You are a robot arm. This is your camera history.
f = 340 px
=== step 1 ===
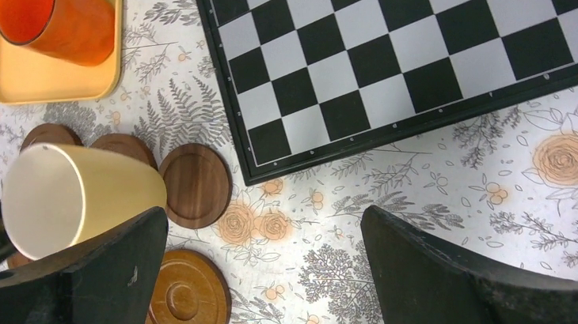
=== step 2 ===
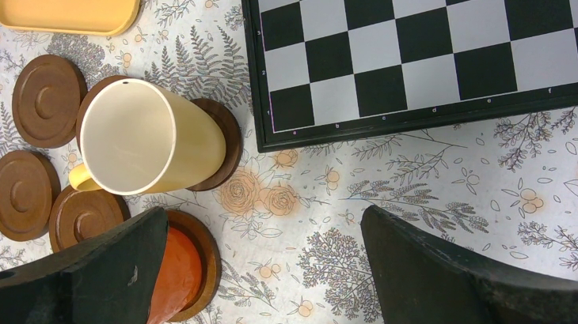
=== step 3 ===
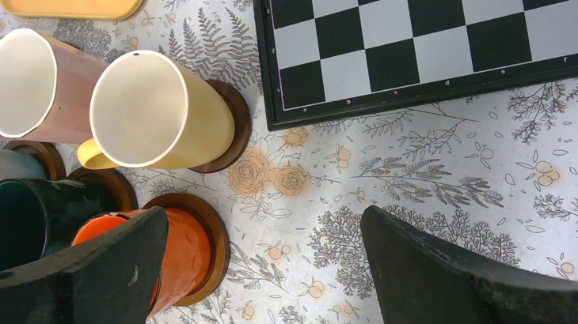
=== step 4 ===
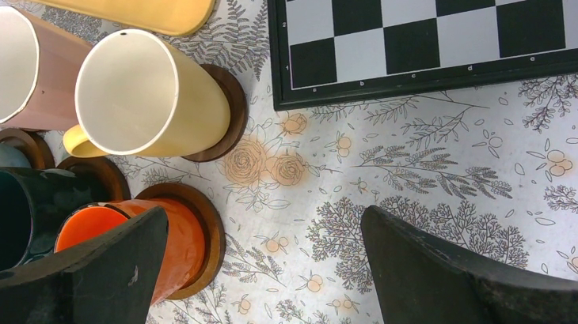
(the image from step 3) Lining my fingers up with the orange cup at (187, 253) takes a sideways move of 62 millimetres left.
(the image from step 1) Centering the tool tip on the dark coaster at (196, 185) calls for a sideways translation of 73 millimetres left.
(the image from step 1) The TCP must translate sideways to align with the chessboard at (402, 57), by 110 millimetres right.
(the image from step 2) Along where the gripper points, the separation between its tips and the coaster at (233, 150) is 138 millimetres.
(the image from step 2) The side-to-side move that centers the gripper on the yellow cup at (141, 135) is 98 millimetres left.
